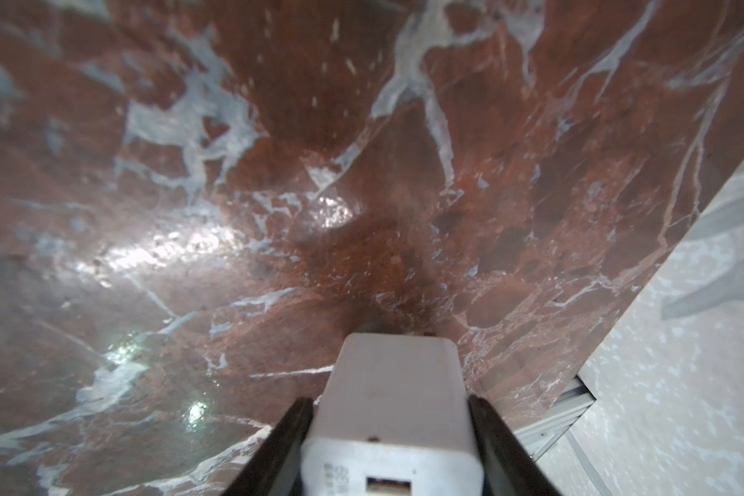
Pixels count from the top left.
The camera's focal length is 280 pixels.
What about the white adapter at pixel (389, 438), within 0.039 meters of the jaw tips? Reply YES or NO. YES.
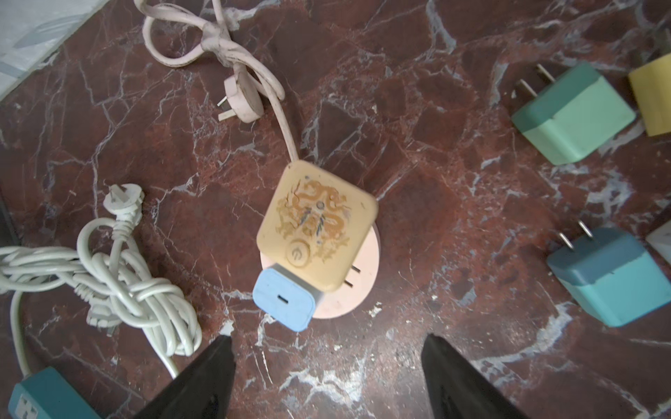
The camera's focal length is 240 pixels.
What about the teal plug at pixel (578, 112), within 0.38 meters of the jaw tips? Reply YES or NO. YES.
